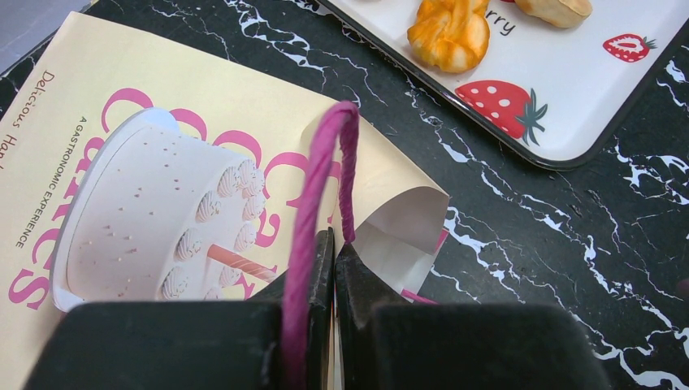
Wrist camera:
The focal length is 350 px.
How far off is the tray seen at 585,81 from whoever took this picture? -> 32 centimeters.
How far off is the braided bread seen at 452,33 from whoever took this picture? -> 30 centimeters.
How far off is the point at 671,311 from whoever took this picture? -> 28 centimeters.
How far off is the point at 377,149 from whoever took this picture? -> 15 centimeters.
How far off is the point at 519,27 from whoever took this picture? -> 33 centimeters.
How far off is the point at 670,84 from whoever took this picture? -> 32 centimeters.
